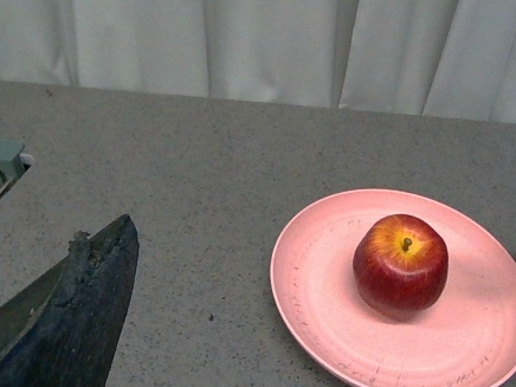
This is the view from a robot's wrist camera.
Where, left or right, would the plate @ x=464, y=344 be in a top-bottom flipped copy of the picture? -> right
Which side, right or left, should the arm veer to deliberately nudge the apple @ x=400, y=262? -> right
